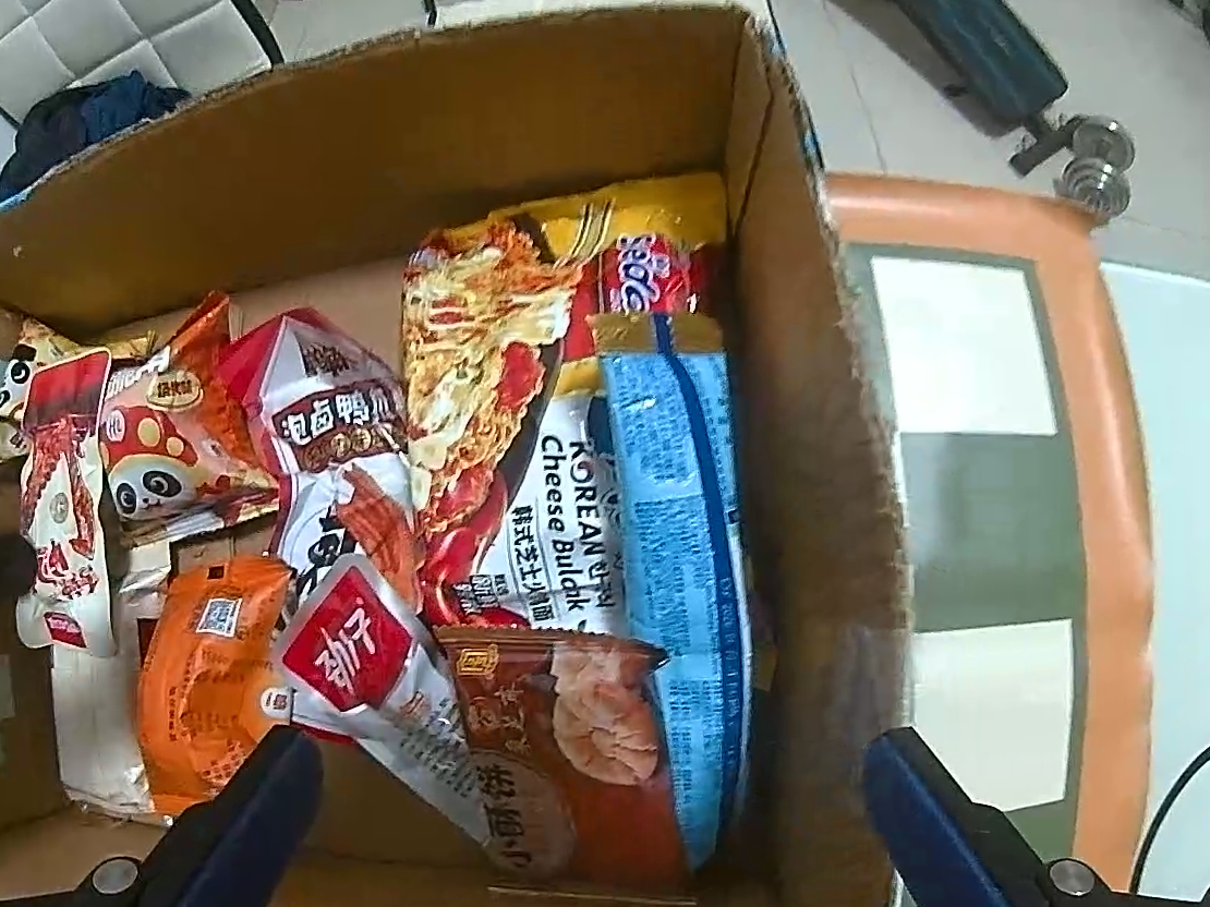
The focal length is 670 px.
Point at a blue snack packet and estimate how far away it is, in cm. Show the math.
Location: (664, 370)
Opposite edges: (625, 593), (745, 583)
Apparent size = √((745 − 625)² + (593 − 583)²) = 120 px
Physical size ≈ 3.1 cm
Distance = focal length × physical size ÷ apparent size = 670 × 3.1 ÷ 120 = 17.3 cm
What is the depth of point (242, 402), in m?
0.24
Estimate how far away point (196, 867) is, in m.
0.07
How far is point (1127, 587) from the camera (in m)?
0.22
